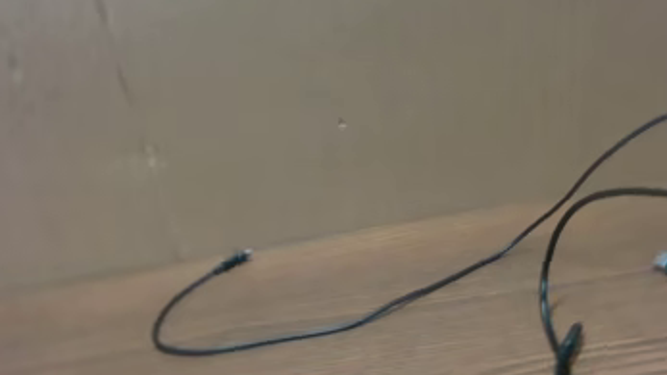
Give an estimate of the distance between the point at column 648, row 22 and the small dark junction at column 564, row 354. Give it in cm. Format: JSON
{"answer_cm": 35.2}

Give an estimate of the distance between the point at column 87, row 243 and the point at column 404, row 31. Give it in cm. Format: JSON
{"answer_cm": 38.9}

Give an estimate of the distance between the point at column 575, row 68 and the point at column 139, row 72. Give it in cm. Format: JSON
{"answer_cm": 41.1}

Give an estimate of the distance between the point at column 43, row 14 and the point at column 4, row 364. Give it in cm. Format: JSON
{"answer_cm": 31.4}

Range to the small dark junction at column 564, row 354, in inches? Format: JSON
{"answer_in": 15.1}

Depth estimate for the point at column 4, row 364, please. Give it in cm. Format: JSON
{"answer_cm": 53.1}

